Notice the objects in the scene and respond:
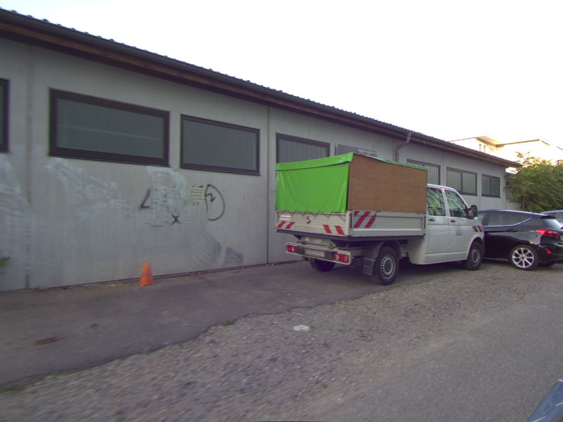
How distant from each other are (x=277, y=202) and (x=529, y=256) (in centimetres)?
644

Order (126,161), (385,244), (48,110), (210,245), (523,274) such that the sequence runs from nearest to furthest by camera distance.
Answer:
(48,110), (126,161), (385,244), (210,245), (523,274)

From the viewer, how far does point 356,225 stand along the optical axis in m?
5.53

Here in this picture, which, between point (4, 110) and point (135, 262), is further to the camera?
point (135, 262)

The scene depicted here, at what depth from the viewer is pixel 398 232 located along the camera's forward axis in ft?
20.3

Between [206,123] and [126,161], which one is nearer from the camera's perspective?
[126,161]

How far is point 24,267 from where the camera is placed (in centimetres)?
529

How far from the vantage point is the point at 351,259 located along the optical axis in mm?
7339

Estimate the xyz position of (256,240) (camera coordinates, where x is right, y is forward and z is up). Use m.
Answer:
(-0.56, 7.97, -0.64)

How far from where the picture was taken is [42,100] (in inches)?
214

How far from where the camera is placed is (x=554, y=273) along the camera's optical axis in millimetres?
7865

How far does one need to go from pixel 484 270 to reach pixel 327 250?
4.22m

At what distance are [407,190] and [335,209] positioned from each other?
63.0 inches

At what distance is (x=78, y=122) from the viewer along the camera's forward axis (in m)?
5.76

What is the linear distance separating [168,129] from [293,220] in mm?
2918

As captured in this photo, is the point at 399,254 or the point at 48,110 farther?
the point at 399,254

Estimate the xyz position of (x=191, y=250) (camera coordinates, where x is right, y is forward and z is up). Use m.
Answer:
(-1.76, 6.94, -0.74)

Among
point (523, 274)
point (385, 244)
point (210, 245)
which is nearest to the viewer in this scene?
point (385, 244)

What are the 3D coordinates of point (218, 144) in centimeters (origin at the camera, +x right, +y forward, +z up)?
(-133, 741, 136)

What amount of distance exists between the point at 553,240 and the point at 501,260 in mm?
1801

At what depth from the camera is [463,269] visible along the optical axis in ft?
26.4

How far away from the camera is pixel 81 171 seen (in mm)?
5751

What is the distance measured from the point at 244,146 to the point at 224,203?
1.32 m
